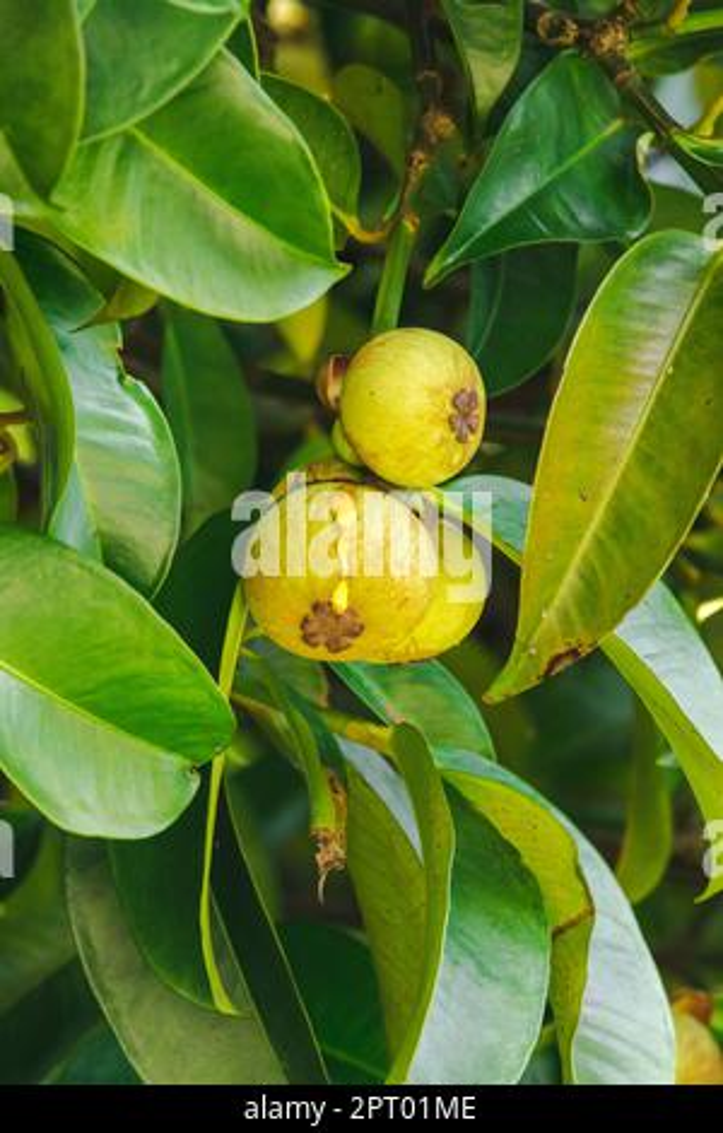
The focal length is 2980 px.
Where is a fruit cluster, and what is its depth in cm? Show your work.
Location: (372, 526)
Endpoints: (336, 659), (432, 331)
Span in pixels = √((432 - 336)² + (659 - 331)²) = 342 px
Actual span ≈ 9.7 cm
Depth = focal length × actual span / span in pixels = 2980 × 9.7 / 342 = 84.5 cm
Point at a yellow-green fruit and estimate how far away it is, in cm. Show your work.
Location: (341, 572)
Endpoints: (247, 574), (432, 570)
Span in pixels = √((432 - 247)² + (574 - 570)²) = 185 px
Actual span ≈ 5.2 cm
Depth = focal length × actual span / span in pixels = 2980 × 5.2 / 185 = 83.8 cm
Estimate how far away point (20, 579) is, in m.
0.811
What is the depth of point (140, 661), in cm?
81.2
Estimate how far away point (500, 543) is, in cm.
87.7
